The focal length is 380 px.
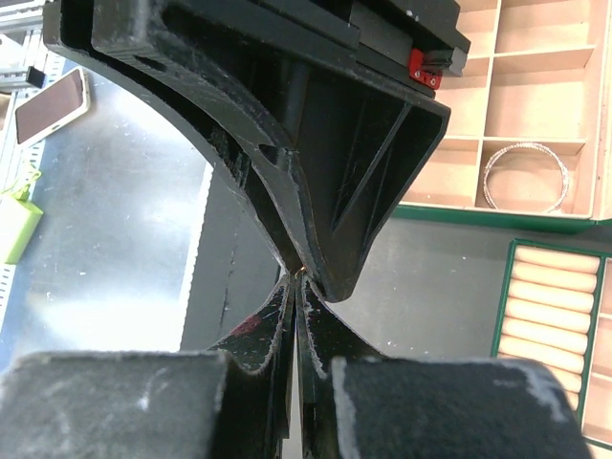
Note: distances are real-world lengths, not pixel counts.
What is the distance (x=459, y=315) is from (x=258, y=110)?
33.7 centimetres

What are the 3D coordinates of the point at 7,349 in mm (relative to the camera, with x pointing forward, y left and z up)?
(582, 470, -184)

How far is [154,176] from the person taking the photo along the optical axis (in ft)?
1.702

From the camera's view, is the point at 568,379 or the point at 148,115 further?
the point at 148,115

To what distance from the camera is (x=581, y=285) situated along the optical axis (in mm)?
308

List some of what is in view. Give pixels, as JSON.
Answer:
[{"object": "silver bracelet", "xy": [524, 177]}]

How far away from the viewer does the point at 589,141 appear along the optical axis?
30.3 centimetres

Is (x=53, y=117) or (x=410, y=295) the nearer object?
(x=410, y=295)

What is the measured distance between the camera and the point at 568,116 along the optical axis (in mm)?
341

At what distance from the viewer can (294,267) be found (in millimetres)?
149

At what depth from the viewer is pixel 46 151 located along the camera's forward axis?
2.017ft

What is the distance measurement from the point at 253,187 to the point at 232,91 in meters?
0.054

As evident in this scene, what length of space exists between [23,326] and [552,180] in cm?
73.1

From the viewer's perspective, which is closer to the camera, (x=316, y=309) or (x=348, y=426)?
(x=348, y=426)

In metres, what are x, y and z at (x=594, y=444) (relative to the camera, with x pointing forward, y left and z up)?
(0.289, -0.224, -0.164)

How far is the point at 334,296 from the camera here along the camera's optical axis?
0.468 ft

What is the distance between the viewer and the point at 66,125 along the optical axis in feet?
1.987

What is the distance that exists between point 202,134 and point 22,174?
0.689 meters
